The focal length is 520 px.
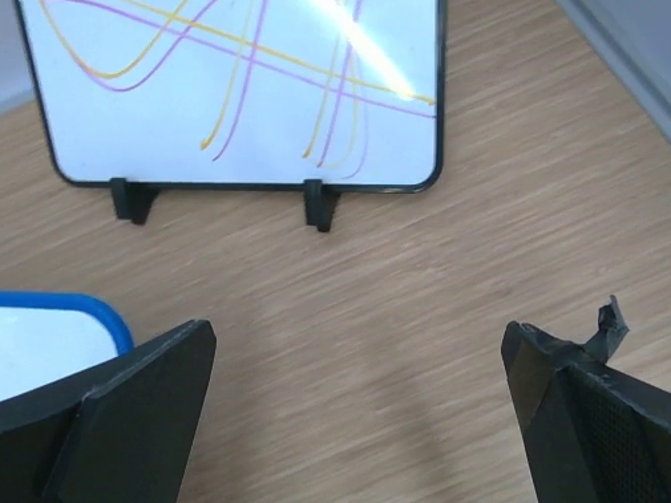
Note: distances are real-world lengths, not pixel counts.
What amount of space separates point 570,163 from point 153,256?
0.302 metres

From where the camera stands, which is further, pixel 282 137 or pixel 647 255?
pixel 282 137

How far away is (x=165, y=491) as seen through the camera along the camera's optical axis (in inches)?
4.68

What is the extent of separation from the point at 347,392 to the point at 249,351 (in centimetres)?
7.2

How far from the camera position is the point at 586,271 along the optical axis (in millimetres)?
308

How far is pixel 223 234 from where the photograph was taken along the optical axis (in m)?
0.384

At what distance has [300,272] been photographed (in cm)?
35.5

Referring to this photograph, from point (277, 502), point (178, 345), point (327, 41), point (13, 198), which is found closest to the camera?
point (178, 345)

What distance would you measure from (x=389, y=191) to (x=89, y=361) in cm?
20.7

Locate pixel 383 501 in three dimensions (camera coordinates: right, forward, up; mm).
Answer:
(27, 283, -139)

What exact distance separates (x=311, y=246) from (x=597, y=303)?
0.610ft

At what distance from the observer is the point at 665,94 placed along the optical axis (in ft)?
1.233

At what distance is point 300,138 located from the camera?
0.346 meters

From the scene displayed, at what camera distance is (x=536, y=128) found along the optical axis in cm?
35.8

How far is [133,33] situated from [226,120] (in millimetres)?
83

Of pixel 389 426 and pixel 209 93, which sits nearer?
pixel 389 426

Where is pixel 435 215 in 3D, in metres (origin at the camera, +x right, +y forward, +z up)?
(0.067, 0.349, 0.024)

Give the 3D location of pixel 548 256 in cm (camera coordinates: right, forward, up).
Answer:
(13.3, 31.8, -0.3)

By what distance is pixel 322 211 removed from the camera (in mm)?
344

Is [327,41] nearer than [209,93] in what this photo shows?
Yes

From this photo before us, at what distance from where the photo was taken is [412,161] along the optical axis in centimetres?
33.0

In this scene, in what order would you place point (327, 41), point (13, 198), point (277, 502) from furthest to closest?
1. point (13, 198)
2. point (327, 41)
3. point (277, 502)

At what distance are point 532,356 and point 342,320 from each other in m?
0.214
